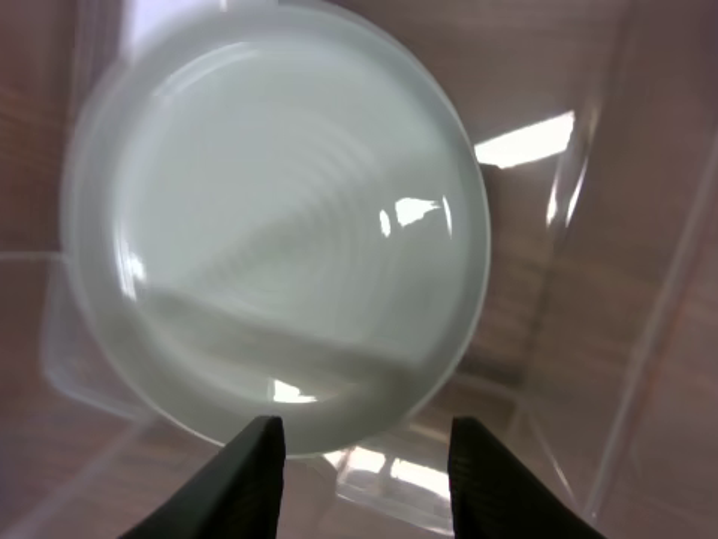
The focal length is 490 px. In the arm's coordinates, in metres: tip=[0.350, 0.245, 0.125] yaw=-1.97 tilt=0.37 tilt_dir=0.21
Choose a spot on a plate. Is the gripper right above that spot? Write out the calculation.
Plate: pixel (277, 210)
Where the gripper would land: (419, 312)
Error right in the image ≈ -0.060 m
Error up in the image ≈ 0.044 m
Image right, in the arm's axes = (cos(yaw), sin(yaw)) = (cos(-1.97), sin(-1.97)) = (-0.389, -0.921)
Image up, in the arm's axes = (-sin(yaw), cos(yaw)) = (0.921, -0.389)
Move = error right × image right + error up × image up = -0.060 × (-0.389, -0.921) + 0.044 × (0.921, -0.389) = (0.064, 0.038) m
Target = tip + move = (0.350, 0.245) + (0.064, 0.038) = (0.414, 0.283) m
Distance to move = √(0.064² + 0.038²) = 0.074 m
Lined up (within 0.02 m)? 0.074 ≥ 0.02, so no
